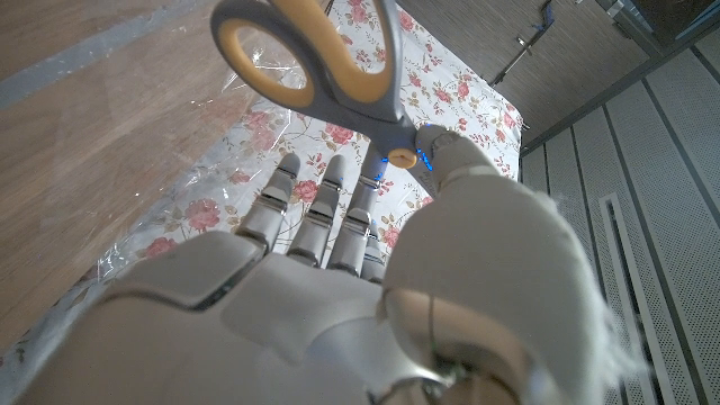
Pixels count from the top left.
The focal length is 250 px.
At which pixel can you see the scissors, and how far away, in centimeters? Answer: (327, 68), 10 cm
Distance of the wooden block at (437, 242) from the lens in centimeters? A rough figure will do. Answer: I can't tell, because I don't see any wooden block.
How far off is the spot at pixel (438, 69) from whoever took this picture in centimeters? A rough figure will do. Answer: 95 cm
